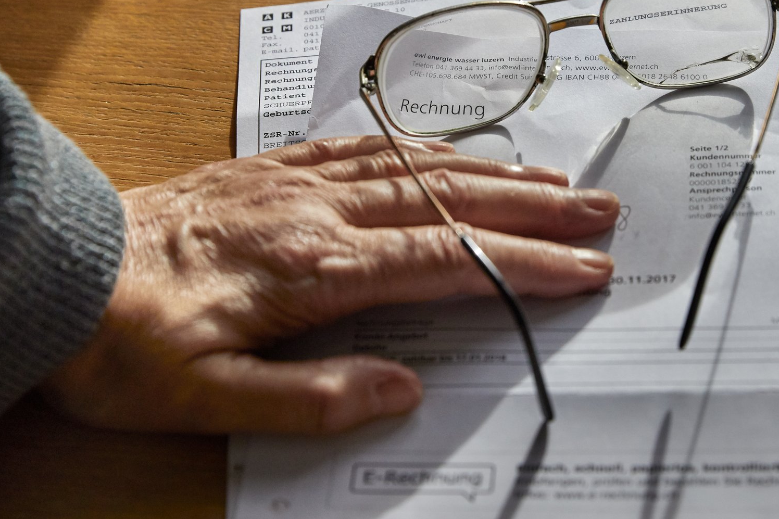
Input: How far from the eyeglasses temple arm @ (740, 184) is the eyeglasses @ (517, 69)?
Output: approximately 8.4 centimetres
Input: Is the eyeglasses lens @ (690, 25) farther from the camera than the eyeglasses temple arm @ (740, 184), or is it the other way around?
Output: the eyeglasses lens
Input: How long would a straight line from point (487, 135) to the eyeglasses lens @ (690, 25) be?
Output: approximately 7.7 centimetres
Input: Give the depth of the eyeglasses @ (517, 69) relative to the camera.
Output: approximately 32.5 centimetres
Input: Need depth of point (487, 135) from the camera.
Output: approximately 32.1 centimetres
